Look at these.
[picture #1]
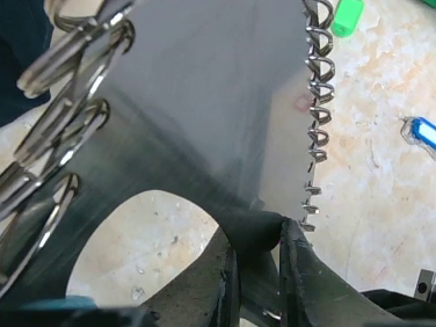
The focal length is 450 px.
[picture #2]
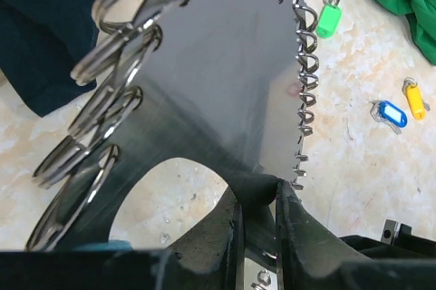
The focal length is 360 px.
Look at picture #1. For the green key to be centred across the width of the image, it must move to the left.
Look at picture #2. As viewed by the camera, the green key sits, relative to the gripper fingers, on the right.
